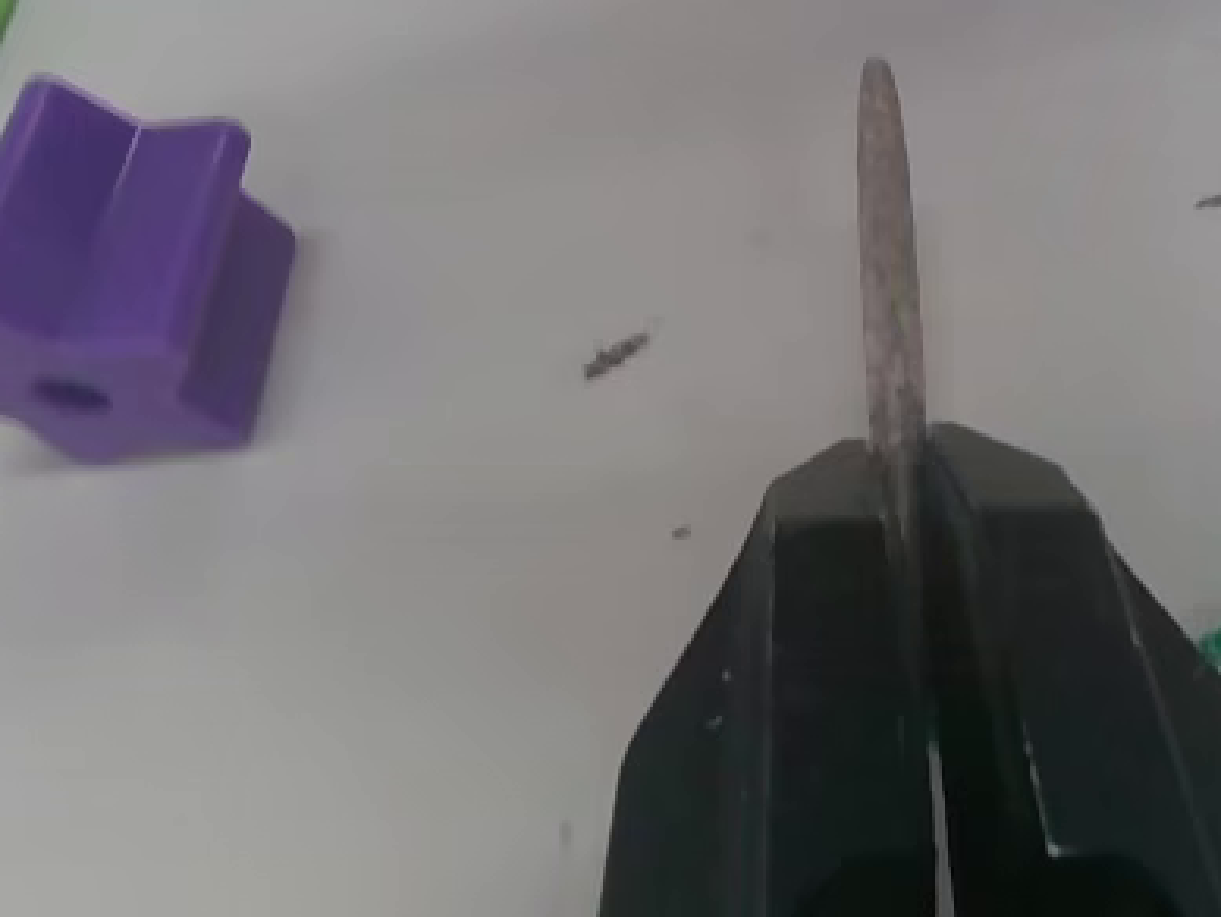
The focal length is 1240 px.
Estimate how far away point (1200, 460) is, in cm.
10.7
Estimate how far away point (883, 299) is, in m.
0.119
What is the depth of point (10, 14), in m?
0.186
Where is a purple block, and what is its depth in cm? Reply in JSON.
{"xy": [105, 309], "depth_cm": 12.2}
